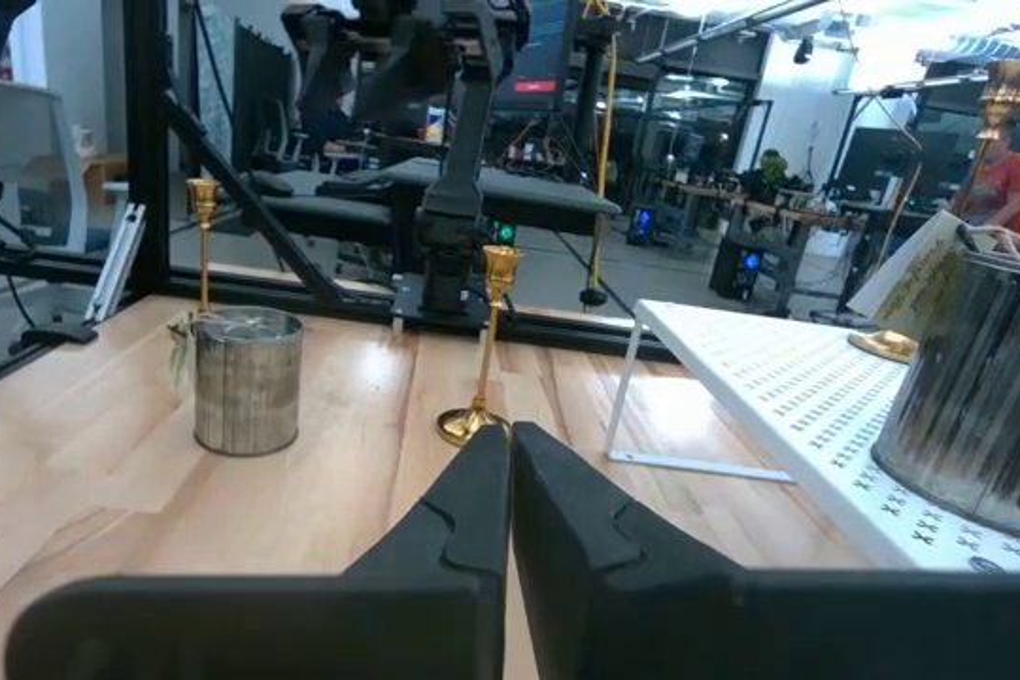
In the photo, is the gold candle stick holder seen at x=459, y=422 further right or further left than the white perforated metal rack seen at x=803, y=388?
left
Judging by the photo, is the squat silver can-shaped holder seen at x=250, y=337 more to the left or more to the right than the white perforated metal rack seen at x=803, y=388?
left
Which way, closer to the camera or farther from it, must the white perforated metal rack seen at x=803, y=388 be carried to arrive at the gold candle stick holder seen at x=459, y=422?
farther
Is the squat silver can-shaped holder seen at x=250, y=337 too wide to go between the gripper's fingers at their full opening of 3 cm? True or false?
true
